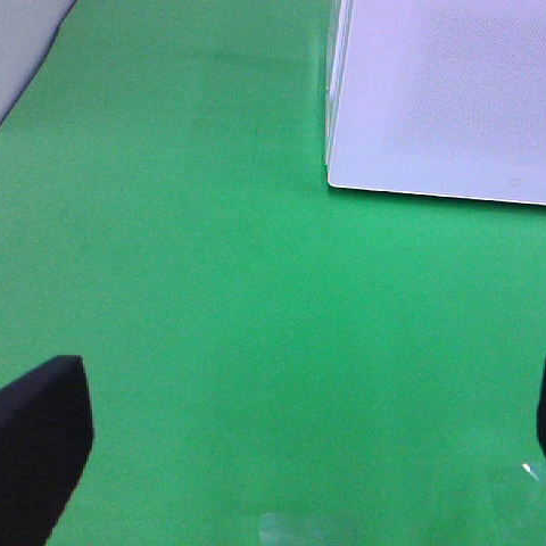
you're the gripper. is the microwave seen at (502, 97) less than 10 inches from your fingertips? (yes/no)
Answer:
No.
